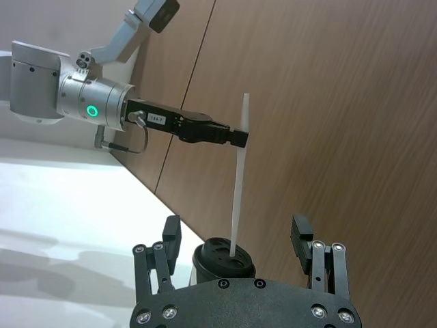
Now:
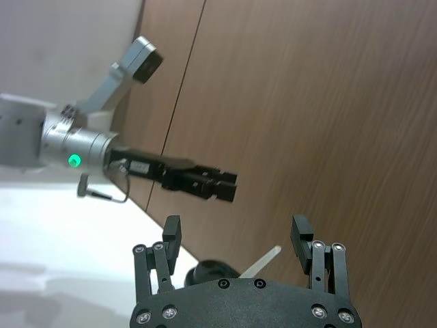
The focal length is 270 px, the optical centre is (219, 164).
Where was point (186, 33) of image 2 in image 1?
[201, 16]
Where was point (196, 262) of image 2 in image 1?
[203, 241]
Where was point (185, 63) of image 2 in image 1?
[198, 47]
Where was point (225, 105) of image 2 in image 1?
[237, 89]
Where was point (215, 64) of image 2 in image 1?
[229, 48]
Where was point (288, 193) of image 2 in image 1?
[297, 177]
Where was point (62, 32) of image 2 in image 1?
[77, 12]
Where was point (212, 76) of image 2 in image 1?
[225, 60]
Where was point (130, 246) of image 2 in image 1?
[139, 225]
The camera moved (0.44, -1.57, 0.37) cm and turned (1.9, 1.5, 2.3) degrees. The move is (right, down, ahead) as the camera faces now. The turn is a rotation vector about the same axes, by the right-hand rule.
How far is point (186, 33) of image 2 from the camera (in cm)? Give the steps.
Match in image 1: (201, 16)
Lens distortion: small
Corrected for the turn = (201, 16) rotated by (-1.9, -1.5, -2.3) degrees = (189, 28)
Shift in y = 28 - 33 = -5 px, too small to triangulate
Estimated depth ≈ 70.4 cm
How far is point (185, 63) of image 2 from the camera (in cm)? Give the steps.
Match in image 1: (198, 47)
Lens distortion: small
Corrected for the turn = (198, 47) rotated by (-1.9, -1.5, -2.3) degrees = (187, 58)
Shift in y = 58 - 63 = -5 px, too small to triangulate
Estimated depth ≈ 69.9 cm
